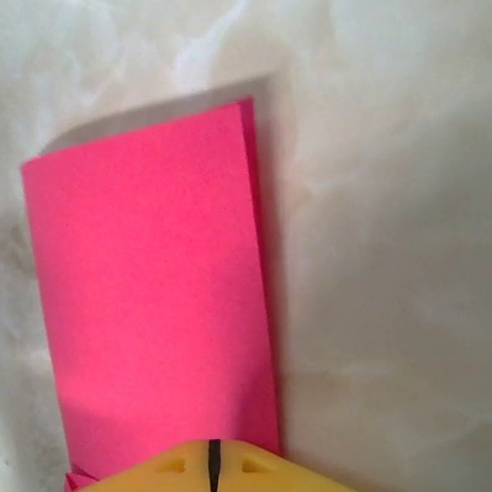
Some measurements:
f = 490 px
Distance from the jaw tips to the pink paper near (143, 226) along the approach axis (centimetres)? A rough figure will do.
~3 cm
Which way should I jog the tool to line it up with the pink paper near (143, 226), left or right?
Left
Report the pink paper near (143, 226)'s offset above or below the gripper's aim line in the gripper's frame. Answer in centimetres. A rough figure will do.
Up 4 cm
